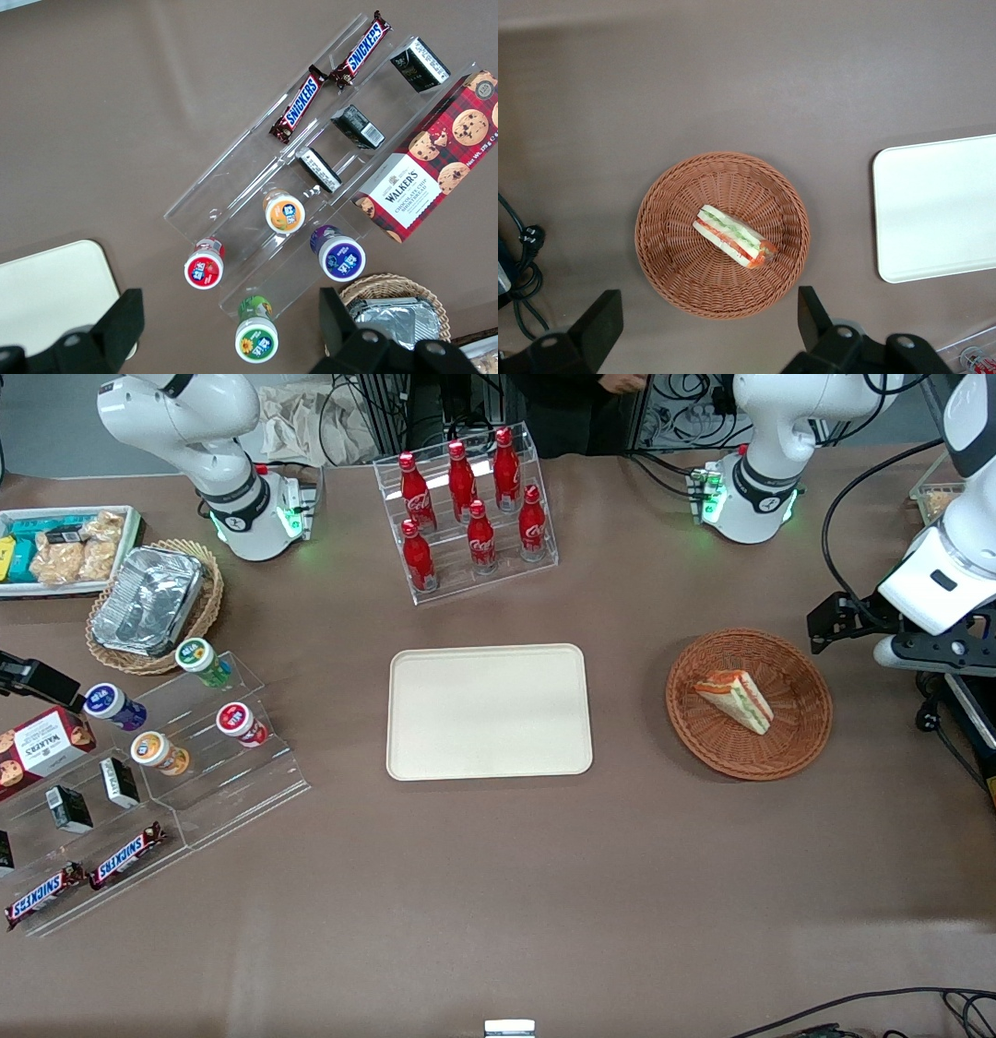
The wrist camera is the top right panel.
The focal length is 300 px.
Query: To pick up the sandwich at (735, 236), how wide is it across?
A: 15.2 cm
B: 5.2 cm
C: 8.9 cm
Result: B
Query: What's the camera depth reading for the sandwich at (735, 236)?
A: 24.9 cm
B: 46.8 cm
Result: B
